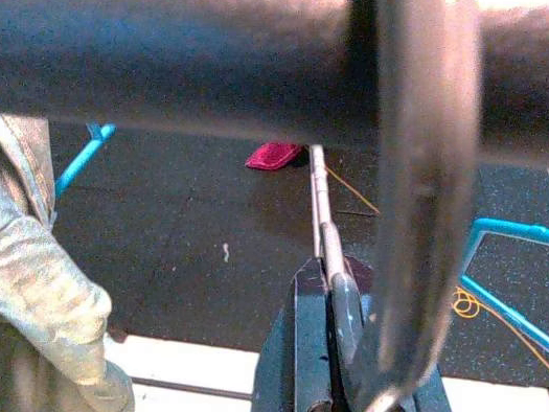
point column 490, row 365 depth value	88 cm
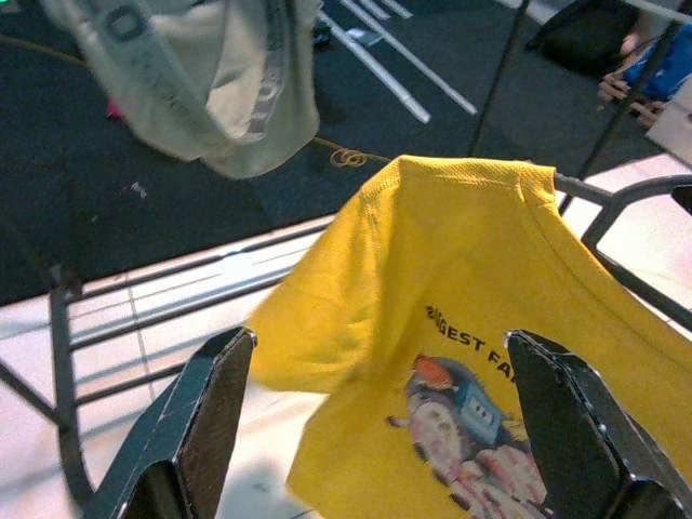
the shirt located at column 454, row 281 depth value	33 cm
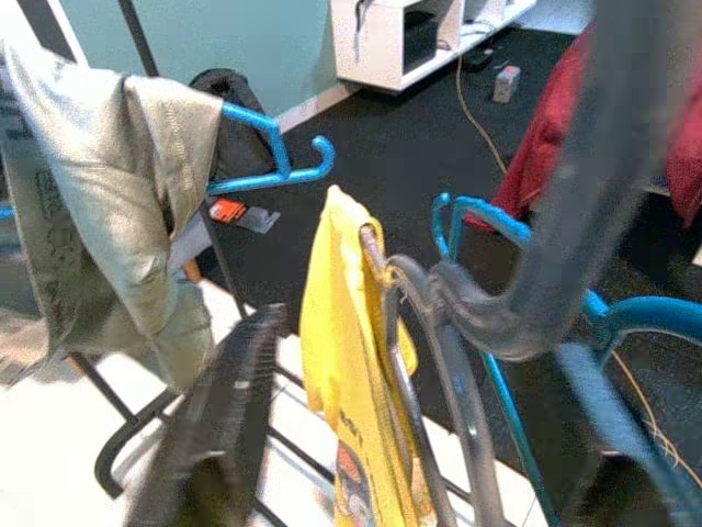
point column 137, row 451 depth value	95 cm
